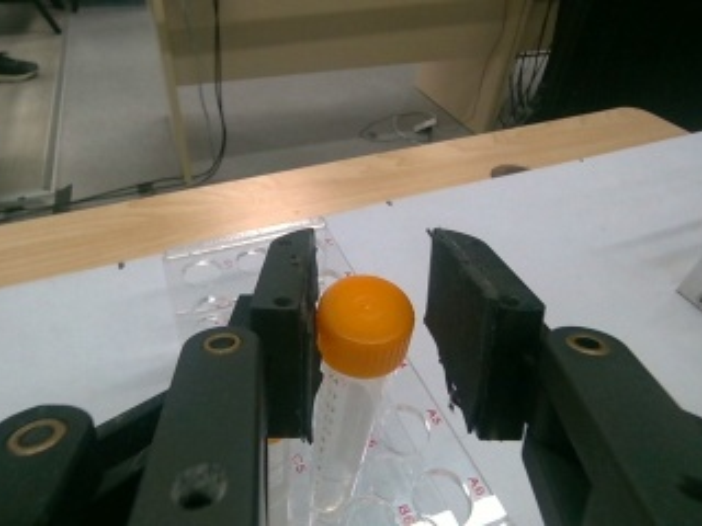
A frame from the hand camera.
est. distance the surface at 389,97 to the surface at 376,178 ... 1.91 metres
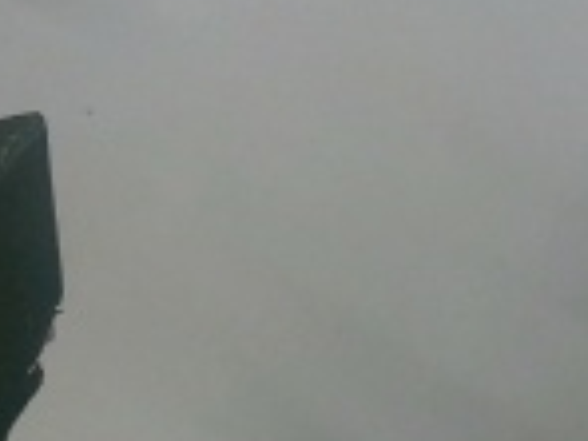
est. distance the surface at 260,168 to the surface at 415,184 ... 0.04 metres
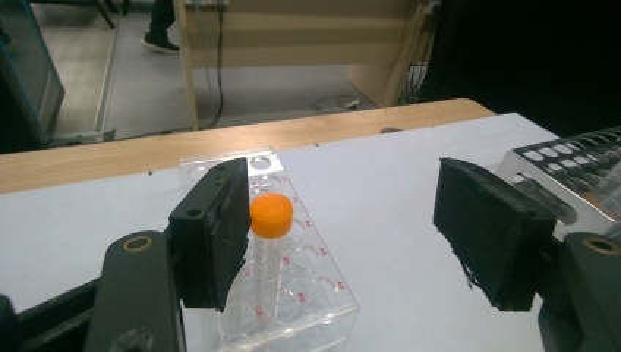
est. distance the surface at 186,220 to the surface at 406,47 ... 1.80 metres
